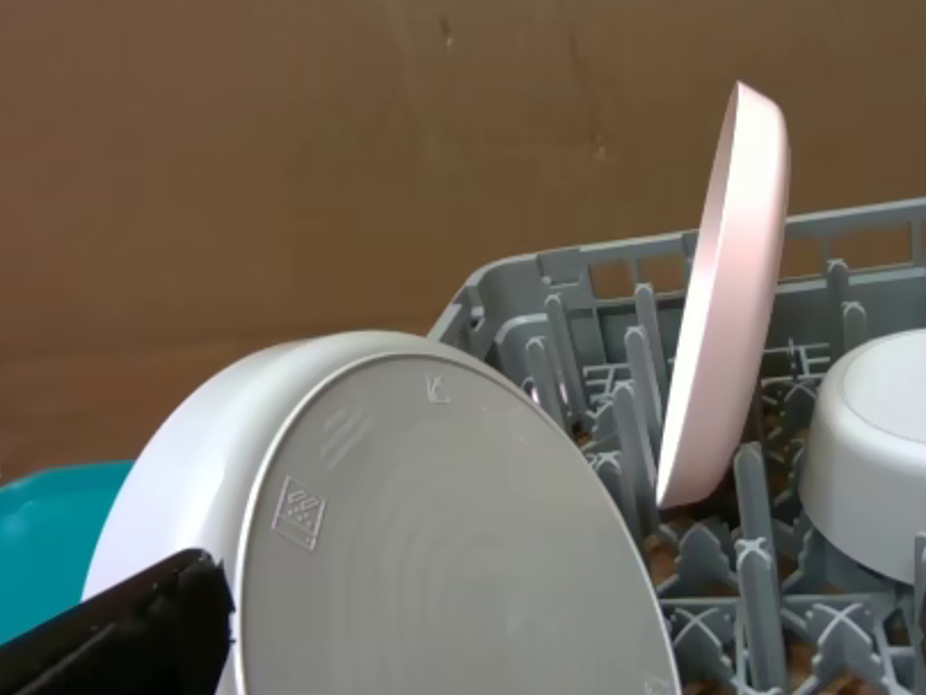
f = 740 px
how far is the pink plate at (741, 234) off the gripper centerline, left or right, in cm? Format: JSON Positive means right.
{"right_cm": 5.3}
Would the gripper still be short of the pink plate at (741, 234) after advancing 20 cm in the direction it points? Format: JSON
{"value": false}
